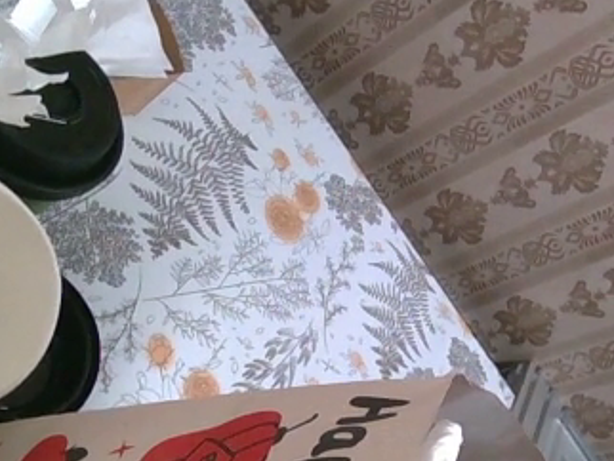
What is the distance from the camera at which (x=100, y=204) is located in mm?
496

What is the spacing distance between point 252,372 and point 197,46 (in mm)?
273

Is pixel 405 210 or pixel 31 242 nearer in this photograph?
pixel 31 242

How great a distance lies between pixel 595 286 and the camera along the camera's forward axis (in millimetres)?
738

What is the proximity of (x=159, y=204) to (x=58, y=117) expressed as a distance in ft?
0.614

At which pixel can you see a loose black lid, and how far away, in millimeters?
(60, 130), 344 millimeters

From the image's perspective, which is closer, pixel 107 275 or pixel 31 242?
pixel 31 242

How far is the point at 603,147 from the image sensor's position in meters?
0.670

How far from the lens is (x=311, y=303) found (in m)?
0.600

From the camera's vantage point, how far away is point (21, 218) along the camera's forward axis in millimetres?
275

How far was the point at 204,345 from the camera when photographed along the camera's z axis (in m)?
0.510

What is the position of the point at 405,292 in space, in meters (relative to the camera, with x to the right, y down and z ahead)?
(0.094, 0.059, 0.697)

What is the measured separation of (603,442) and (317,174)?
1.548ft

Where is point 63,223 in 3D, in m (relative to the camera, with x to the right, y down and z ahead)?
(-0.148, -0.004, 0.473)

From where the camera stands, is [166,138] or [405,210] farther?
[405,210]

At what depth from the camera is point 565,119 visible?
67.4cm

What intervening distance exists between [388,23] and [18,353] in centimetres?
54.5

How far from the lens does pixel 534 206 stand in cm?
72.9
